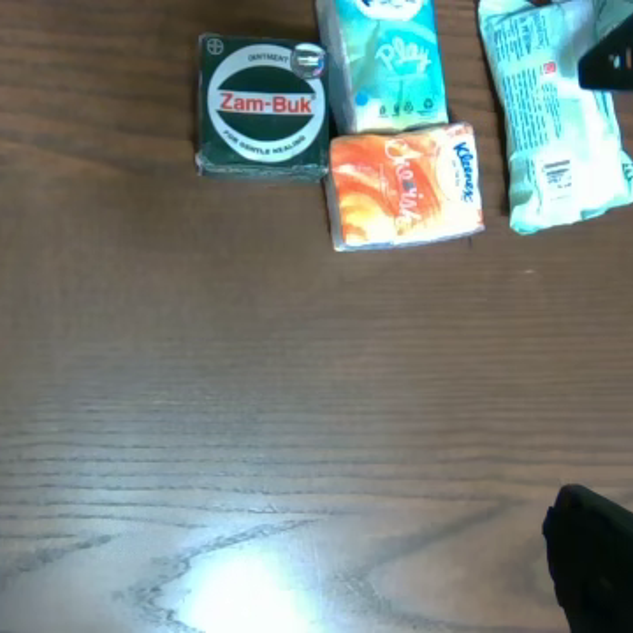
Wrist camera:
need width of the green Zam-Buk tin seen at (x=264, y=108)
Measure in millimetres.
60 millimetres
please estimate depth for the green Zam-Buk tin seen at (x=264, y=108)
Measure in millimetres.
It's roughly 269 millimetres from the lens.
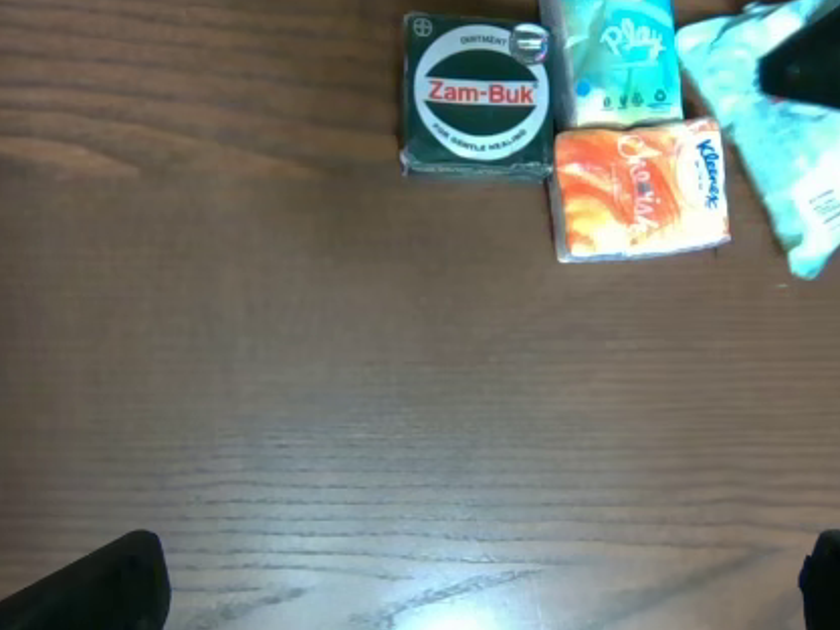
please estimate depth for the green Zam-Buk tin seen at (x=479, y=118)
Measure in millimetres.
It's roughly 270 millimetres from the lens.
